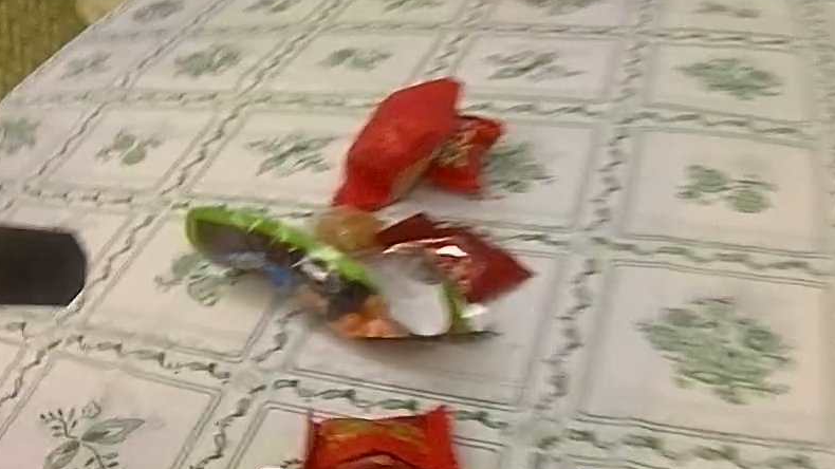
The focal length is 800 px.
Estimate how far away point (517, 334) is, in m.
0.268
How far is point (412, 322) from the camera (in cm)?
24.9
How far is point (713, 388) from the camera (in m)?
0.237
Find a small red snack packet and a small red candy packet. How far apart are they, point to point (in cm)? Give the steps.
Small red snack packet: at (393, 147), depth ≈ 31.0 cm
Small red candy packet: at (353, 456), depth ≈ 21.8 cm
Gap across the image ≈ 10.4 cm
Depth gap = 31.0 - 21.8 = 9.2 cm
Distance = √(gap across the image² + depth gap²) = √(10.4² + 9.2²) = 13.9 cm
